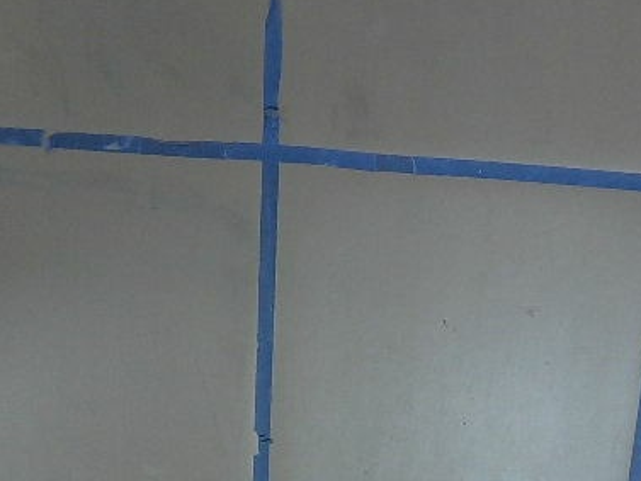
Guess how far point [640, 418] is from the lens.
Along the camera's viewing axis, point [640, 418] is 47 centimeters out.
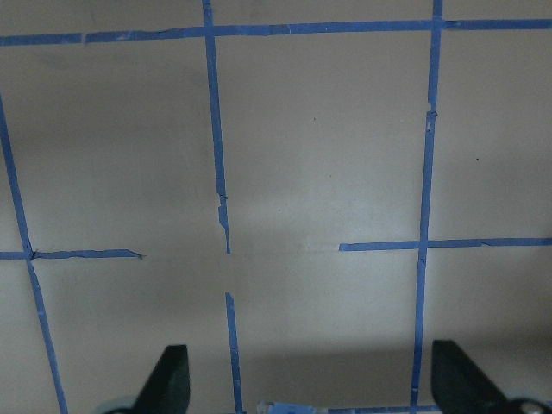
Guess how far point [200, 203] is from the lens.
Along the camera's viewing axis, point [200, 203] is 47 centimeters out.
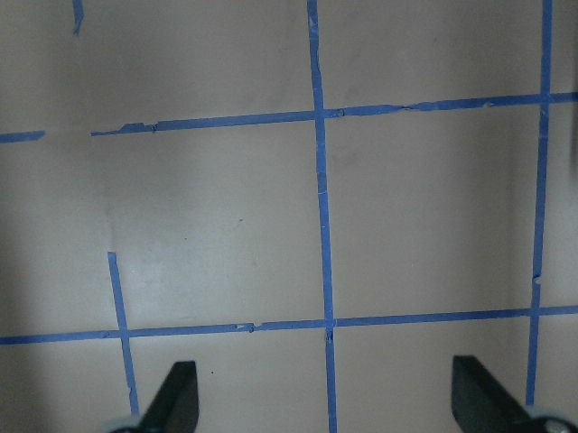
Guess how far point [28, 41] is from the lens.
Along the camera's viewing axis, point [28, 41] is 44 centimeters out.
